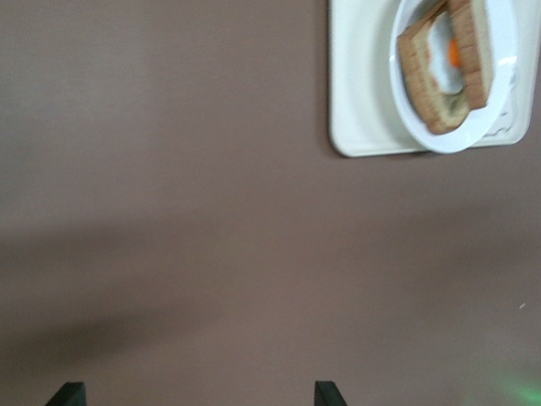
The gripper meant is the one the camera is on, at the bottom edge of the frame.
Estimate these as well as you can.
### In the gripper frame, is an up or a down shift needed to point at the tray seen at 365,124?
up

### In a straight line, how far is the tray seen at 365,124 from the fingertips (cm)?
40.8 cm

